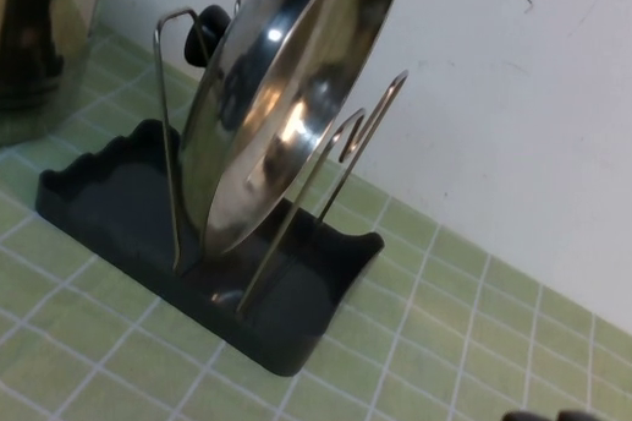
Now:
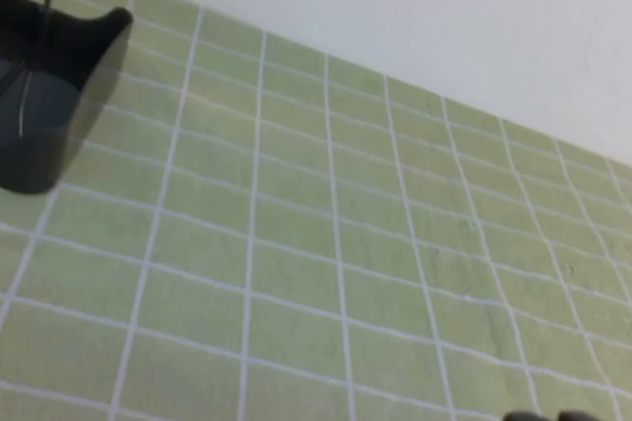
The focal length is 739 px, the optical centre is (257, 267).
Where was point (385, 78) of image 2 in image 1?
[593, 317]
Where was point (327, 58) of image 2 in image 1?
[541, 288]
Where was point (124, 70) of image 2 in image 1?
[365, 276]
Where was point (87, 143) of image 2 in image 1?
[326, 337]
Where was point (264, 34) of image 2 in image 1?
[488, 257]
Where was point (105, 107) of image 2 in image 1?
[346, 306]
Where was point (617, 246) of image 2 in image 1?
out of view
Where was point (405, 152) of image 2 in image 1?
[597, 396]
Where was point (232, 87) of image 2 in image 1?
[451, 304]
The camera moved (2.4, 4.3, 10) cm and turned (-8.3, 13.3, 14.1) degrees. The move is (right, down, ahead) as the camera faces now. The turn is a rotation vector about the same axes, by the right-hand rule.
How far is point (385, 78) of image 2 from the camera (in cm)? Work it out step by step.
Match in image 1: (593, 317)
Lens distortion: small
Without the rotation = (593, 317) rotated by (8.3, -13.3, -14.1) degrees = (395, 153)
Disparity in y = 153 − 78 = 75 px
Pixels from centre = 153 − 267 = -114 px
Depth = (focal length × move down − pixels from centre × move ahead) ÷ disparity = (739 × 4.3 − (-114) × 10) ÷ 75 = (3177.7 − (-1140)) ÷ 75 = 4317.7 ÷ 75 = 57.6 cm
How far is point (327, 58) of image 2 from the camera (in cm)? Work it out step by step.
Match in image 1: (541, 288)
Lens distortion: small
Without the rotation = (541, 288) rotated by (8.3, -13.3, -14.1) degrees = (345, 137)
Disparity in y = 137 − 58 = 79 px
Pixels from centre = 137 − 267 = -130 px
Depth = (focal length × move down − pixels from centre × move ahead) ÷ disparity = (739 × 4.3 − (-130) × 10) ÷ 79 = (3177.7 − (-1300)) ÷ 79 = 4477.7 ÷ 79 = 56.7 cm
